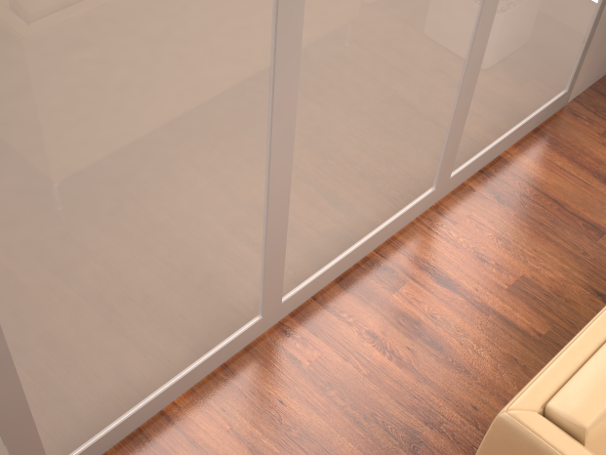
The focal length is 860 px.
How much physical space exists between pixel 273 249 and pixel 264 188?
0.99 ft

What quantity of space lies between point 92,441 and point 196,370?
0.44 meters

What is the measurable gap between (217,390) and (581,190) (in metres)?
1.95

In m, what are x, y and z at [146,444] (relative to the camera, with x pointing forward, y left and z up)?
(2.88, 0.53, -0.73)

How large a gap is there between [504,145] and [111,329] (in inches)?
87.4

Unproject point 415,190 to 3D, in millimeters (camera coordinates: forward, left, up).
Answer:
(3560, -458, 146)

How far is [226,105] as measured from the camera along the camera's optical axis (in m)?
2.33

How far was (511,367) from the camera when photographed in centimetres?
322

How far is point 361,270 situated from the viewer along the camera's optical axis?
351cm

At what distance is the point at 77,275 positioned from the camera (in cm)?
224

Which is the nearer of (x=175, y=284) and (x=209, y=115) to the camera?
(x=209, y=115)

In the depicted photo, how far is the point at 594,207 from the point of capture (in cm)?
387

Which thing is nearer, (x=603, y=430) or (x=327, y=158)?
(x=603, y=430)

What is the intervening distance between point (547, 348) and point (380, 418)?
2.51ft

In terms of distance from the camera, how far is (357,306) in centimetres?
337

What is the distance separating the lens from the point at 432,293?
3.45 m

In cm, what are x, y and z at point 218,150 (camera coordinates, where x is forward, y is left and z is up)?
(241, 23, 20)

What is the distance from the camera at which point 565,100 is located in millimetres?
4289

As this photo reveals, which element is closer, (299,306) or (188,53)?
(188,53)

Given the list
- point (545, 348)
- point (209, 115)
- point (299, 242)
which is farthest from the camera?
point (545, 348)

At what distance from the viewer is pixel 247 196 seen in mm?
2639

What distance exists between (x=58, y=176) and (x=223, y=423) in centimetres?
127

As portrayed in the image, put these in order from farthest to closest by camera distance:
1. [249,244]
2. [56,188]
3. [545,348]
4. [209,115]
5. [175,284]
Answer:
[545,348]
[249,244]
[175,284]
[209,115]
[56,188]
